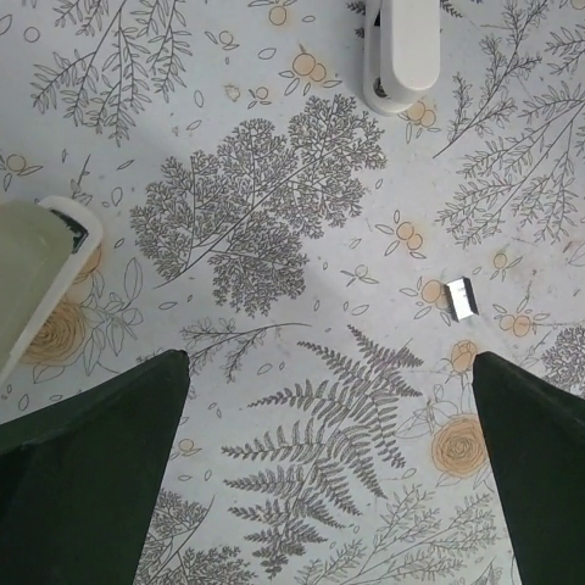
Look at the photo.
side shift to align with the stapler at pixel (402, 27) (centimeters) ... 3.1 right
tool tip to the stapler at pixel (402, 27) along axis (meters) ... 0.131
